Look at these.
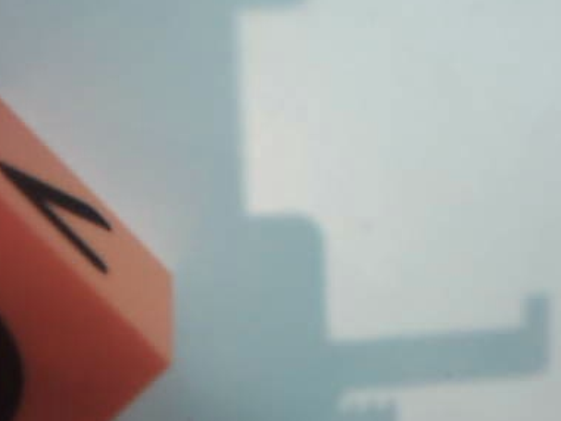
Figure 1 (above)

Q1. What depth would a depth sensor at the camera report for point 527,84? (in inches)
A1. 6.0 inches

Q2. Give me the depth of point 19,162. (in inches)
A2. 4.2 inches

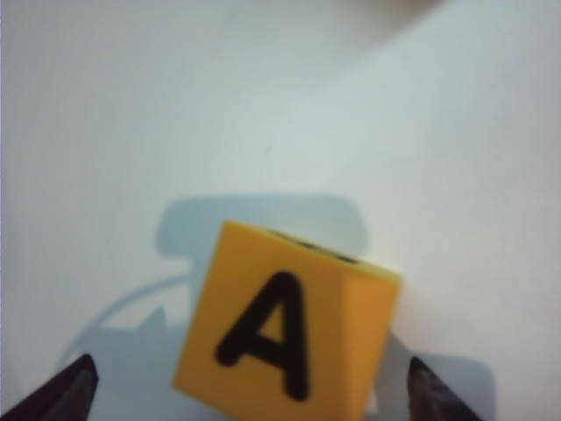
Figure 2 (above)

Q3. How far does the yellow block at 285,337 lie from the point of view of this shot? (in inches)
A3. 3.9 inches

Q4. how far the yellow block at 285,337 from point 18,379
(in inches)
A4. 6.4 inches

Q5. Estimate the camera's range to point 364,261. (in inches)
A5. 5.8 inches

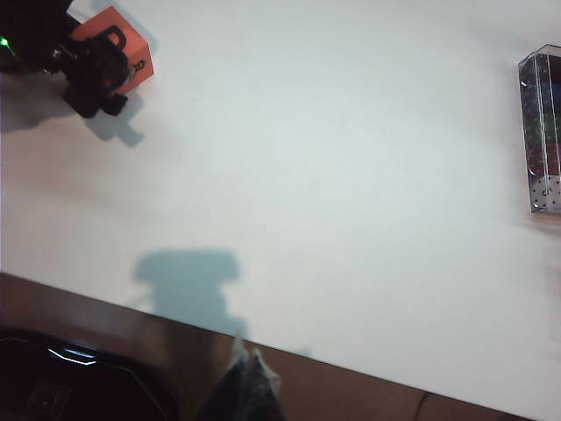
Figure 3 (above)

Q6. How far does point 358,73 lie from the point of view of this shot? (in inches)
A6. 18.9 inches

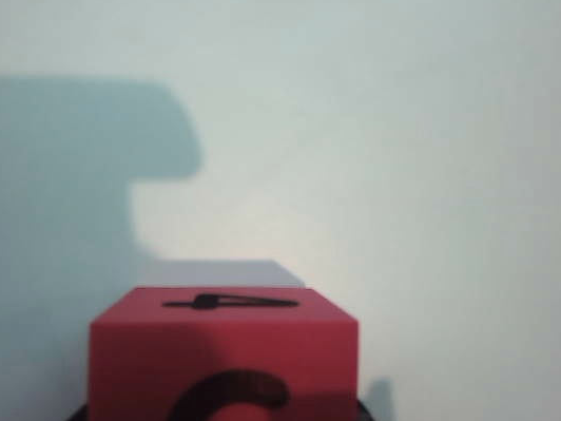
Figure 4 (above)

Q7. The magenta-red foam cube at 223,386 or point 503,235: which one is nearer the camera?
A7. the magenta-red foam cube at 223,386

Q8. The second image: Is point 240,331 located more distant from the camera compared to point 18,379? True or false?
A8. false

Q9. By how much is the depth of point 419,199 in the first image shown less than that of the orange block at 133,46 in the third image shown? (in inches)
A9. 8.5 inches

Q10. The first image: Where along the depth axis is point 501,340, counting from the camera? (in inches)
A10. 6.3 inches

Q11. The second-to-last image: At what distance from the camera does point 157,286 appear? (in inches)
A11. 14.9 inches

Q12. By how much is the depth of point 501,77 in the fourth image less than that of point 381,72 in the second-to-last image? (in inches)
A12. 12.9 inches

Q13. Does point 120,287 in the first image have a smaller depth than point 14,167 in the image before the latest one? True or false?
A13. true

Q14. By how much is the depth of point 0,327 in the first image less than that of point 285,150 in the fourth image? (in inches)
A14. 2.3 inches

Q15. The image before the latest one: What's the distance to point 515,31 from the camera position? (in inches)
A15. 21.7 inches

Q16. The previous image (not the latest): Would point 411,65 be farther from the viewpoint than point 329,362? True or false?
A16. true

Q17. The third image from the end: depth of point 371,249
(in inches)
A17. 5.8 inches

